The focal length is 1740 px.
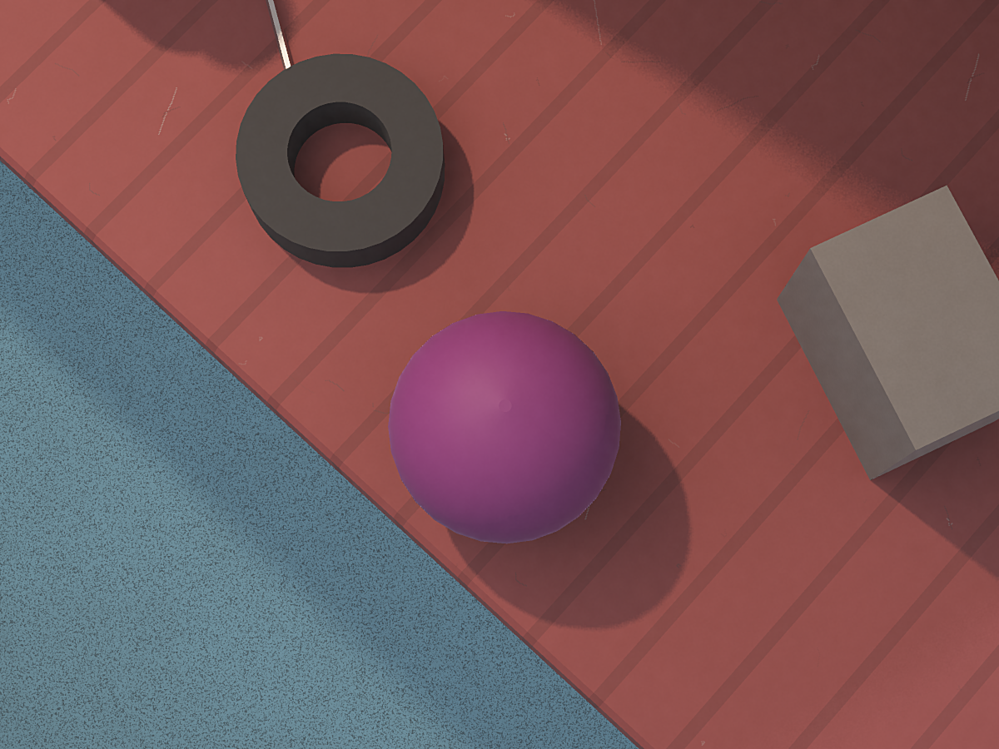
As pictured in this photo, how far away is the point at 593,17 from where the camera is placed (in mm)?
560

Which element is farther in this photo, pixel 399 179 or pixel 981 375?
pixel 399 179

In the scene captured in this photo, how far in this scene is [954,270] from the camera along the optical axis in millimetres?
483

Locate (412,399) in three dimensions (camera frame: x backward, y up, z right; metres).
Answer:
(-0.480, -0.007, -0.024)

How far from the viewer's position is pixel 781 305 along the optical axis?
54.0 cm

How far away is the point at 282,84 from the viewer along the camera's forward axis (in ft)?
1.757

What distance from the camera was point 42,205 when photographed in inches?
57.23

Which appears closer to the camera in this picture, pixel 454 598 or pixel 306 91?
pixel 306 91

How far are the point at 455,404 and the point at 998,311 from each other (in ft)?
0.500

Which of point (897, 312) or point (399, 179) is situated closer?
point (897, 312)

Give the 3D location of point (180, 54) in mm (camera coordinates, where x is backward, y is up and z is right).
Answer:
(-558, 103, -102)

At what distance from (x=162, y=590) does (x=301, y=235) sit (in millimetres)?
915

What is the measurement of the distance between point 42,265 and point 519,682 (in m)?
0.523

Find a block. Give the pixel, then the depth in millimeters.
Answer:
[901,330], 479 millimeters

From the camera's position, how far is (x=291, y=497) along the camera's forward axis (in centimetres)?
140.5

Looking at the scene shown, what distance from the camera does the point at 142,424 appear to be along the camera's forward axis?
1.417 m

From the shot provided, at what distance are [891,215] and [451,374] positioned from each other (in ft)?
0.430

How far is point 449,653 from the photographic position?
4.529 feet
